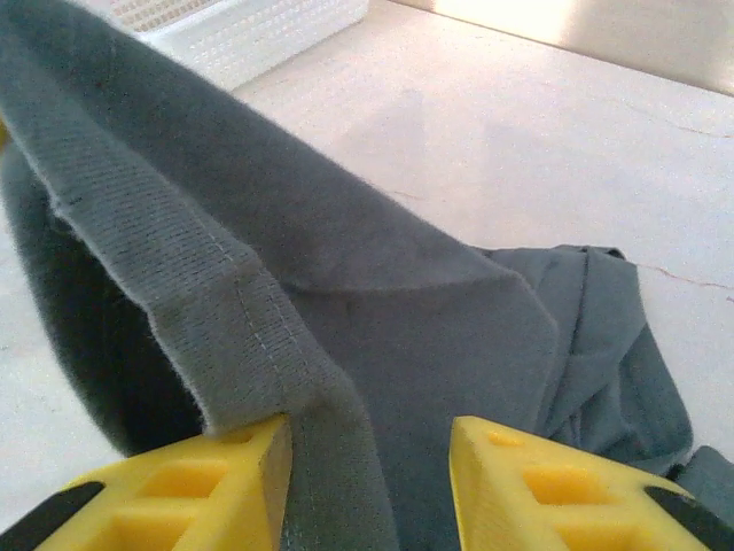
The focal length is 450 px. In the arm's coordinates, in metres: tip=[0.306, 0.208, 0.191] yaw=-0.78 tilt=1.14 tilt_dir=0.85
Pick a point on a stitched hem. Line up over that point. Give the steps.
Stitched hem: at (195, 299)
Going straight down, the gripper lands: below the picture
Gap right in the picture ≈ -0.022 m
Gap up in the picture ≈ 0.008 m
Picture right, in the arm's axes = (cos(yaw), sin(yaw)) = (cos(-0.78), sin(-0.78)) = (0.711, -0.703)
Picture up, in the arm's axes = (-sin(yaw), cos(yaw)) = (0.703, 0.711)
Move = gap right × picture right + gap up × picture up = -0.022 × (0.711, -0.703) + 0.008 × (0.703, 0.711) = (-0.010, 0.021) m
New position = tip + move = (0.306, 0.208) + (-0.010, 0.021) = (0.296, 0.229) m
Length of the move = √((-0.010)² + 0.021²) = 0.023 m
Lined up to begin with (within 0.02 m)? 0.023 ≥ 0.02, so no
